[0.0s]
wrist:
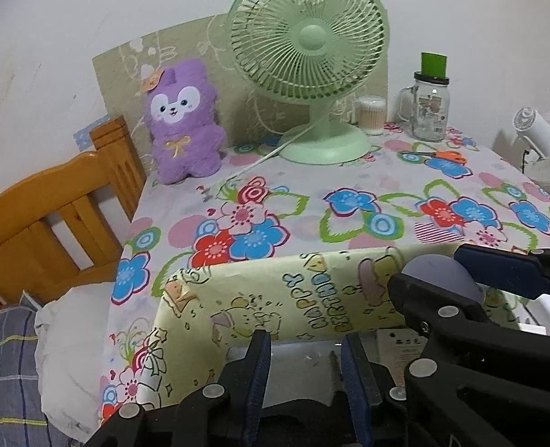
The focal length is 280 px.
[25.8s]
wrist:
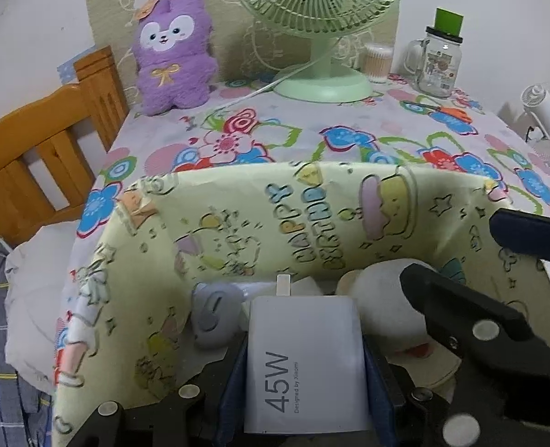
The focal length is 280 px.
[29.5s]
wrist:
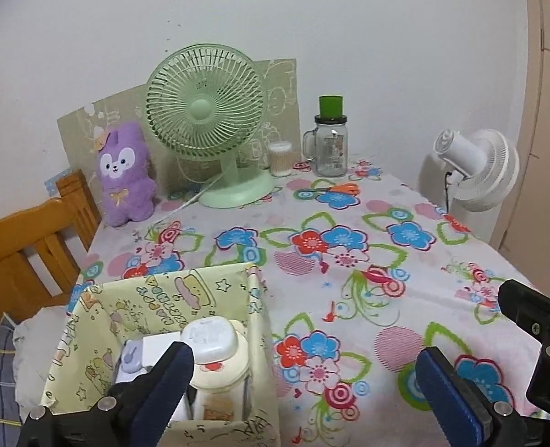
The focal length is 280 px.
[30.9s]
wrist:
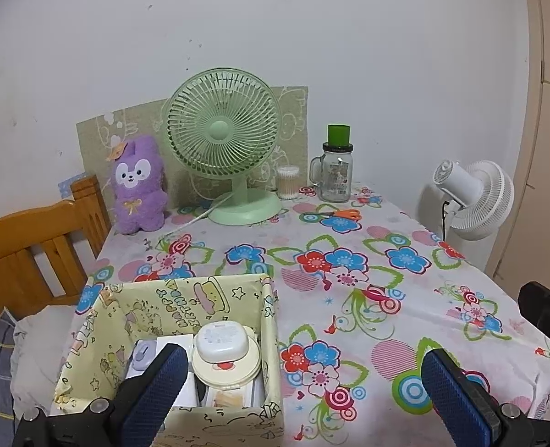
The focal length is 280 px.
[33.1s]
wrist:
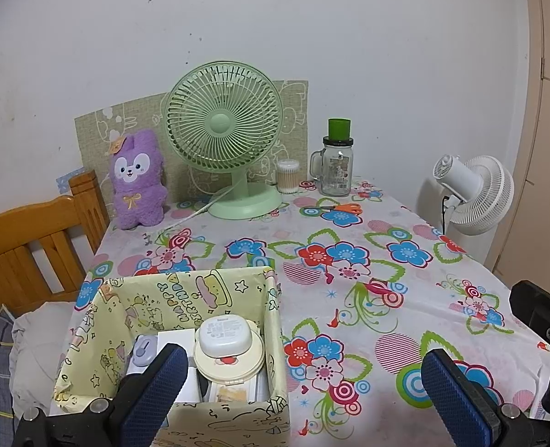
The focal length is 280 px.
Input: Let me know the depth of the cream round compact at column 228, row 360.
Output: 0.244 m or so.
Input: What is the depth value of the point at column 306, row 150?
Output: About 0.756 m.
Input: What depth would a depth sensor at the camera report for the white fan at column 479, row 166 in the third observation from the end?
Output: It's about 0.677 m away.
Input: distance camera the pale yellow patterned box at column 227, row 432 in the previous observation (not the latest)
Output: 0.157 m, roughly.
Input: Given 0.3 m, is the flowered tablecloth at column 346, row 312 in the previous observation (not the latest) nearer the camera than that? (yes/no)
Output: no
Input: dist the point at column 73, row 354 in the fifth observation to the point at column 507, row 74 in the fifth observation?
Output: I'd say 1.477 m.
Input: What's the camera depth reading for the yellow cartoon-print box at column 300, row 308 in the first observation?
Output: Depth: 0.173 m.
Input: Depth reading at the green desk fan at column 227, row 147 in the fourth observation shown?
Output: The camera is 0.488 m from the green desk fan at column 227, row 147 in the fourth observation shown.
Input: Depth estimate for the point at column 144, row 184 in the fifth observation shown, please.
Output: Somewhere near 0.576 m.
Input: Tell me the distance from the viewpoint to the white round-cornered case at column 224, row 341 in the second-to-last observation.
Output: Its depth is about 0.251 m.
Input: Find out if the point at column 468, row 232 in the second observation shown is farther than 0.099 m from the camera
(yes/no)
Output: yes
